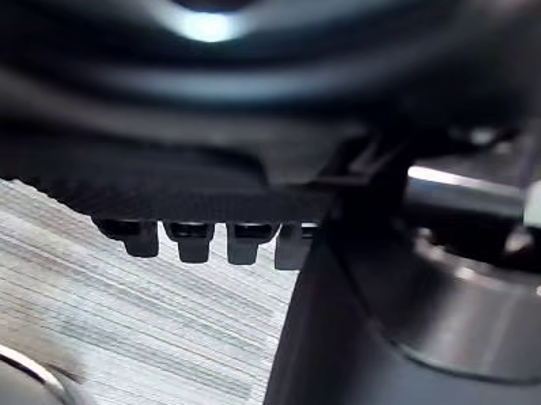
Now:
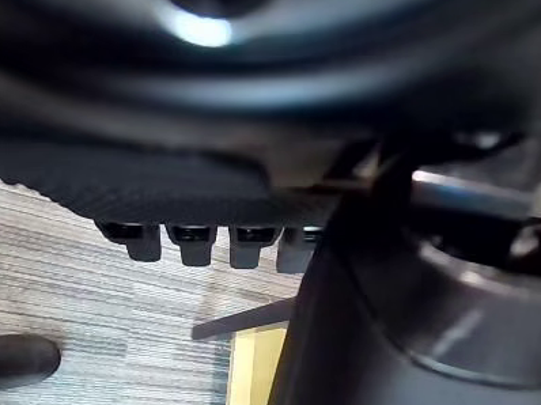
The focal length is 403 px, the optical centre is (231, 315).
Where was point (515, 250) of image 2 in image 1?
on the gripper
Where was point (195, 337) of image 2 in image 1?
hidden
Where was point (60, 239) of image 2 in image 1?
[223, 287]
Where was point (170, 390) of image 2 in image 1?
out of view
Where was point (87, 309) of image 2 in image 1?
[231, 350]
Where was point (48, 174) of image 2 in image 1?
on the gripper
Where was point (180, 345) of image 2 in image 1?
hidden
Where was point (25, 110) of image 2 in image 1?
on the gripper
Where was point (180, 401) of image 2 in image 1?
out of view
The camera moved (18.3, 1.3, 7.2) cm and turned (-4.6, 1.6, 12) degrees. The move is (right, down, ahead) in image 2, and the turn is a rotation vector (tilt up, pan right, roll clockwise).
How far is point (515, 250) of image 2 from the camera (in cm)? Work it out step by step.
In image 1: it moves with the camera, so can't triangulate
Depth ~ 4.6 cm
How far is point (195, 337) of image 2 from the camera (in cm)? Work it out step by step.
In image 1: hidden, so can't triangulate
Depth ~ 60.4 cm
